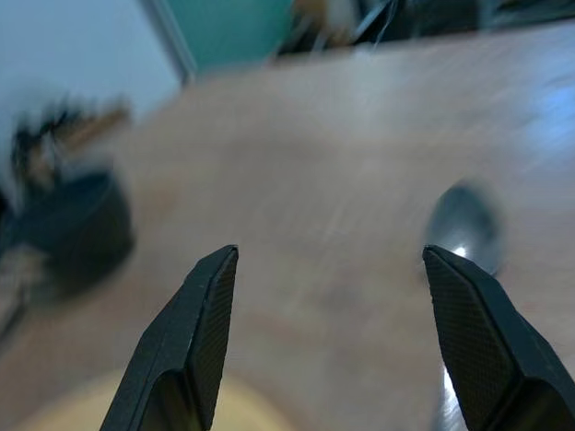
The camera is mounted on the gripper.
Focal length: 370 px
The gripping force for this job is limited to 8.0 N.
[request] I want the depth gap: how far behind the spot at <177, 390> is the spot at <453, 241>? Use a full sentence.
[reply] The depth of the spot at <453, 241> exceeds that of the spot at <177, 390> by 0.131 m.
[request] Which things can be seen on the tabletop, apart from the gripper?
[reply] A metal spoon, a dark container-like object and part of a pale round object are visible on the tabletop.
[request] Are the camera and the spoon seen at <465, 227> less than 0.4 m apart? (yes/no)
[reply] yes
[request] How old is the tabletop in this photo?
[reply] The age of the tabletop cannot be determined from the photo.
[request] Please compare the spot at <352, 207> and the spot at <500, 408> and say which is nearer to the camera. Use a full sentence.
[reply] Checking the spot at <352, 207> against the spot at <500, 408>, the one with less depth is the spot at <500, 408>.
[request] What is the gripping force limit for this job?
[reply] 8.0 N
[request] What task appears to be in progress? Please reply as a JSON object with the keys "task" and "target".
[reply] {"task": "possibly approaching an object to grasp it", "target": "apparently the spoon"}
